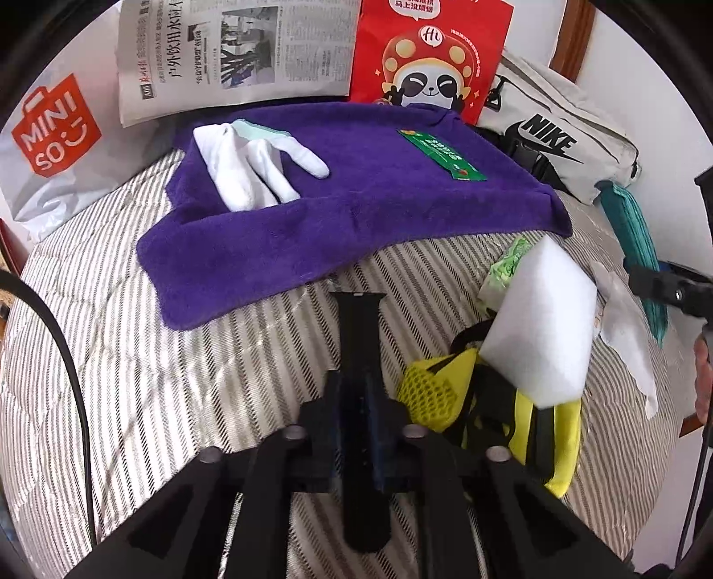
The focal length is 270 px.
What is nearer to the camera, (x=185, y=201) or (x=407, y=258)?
(x=185, y=201)

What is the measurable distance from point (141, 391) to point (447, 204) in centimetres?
22.3

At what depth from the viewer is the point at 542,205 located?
0.692ft

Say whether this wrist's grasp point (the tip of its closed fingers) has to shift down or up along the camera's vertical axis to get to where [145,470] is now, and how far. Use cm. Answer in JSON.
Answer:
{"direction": "down", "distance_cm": 4.4}

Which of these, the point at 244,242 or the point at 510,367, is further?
the point at 244,242

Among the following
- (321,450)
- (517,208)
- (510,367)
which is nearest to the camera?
(321,450)

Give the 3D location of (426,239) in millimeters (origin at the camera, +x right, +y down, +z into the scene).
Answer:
(54, -51, 191)

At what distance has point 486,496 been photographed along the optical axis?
2.18 inches

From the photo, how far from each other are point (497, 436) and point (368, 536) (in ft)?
0.229

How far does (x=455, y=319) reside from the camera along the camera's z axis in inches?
6.21

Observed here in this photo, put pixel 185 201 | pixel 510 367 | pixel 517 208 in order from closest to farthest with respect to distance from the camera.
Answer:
pixel 510 367 < pixel 185 201 < pixel 517 208

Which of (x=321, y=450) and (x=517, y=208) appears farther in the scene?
(x=517, y=208)

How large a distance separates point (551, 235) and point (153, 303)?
1.186 ft

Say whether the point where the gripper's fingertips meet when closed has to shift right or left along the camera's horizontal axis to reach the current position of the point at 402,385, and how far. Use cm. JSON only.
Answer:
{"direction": "right", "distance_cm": 2.4}

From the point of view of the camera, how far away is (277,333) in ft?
0.456

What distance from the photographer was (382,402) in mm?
95

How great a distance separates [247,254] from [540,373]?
0.150m

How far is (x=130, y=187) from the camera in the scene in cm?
19.9

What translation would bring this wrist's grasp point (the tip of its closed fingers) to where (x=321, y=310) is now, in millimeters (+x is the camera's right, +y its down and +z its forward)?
(-17, -34, 19)

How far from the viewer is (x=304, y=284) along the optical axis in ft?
0.514

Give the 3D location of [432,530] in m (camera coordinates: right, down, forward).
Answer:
(0.017, 0.047, 0.043)

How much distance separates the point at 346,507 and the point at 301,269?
0.121 metres

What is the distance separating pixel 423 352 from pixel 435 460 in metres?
0.084

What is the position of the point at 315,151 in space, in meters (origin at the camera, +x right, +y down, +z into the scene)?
(-0.036, -0.155, 0.236)

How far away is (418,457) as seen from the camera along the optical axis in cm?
6.9

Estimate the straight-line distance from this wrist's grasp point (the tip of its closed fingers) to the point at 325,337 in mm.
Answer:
27

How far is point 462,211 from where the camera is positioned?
7.18 inches
